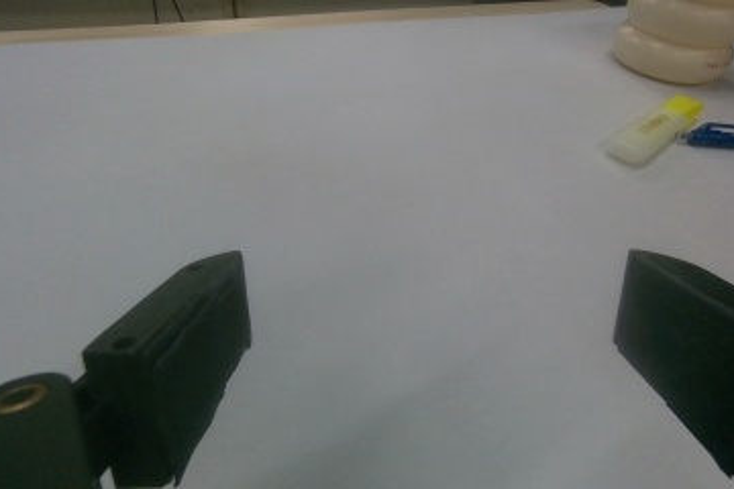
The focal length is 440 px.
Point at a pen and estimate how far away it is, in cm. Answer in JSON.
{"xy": [714, 135], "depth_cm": 30.9}
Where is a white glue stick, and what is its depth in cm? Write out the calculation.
Position in the image: (645, 137)
Edges: (646, 116), (665, 143)
Span in pixels = sqrt((665 - 646)^2 + (143 - 116)^2) = 33 px
Physical span: about 2.2 cm
Distance from the camera = focal length * physical span / span in pixels = 440 * 2.2 / 33 = 29.3 cm
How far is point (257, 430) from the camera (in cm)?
14.2
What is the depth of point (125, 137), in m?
0.251
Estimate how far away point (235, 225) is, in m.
0.209
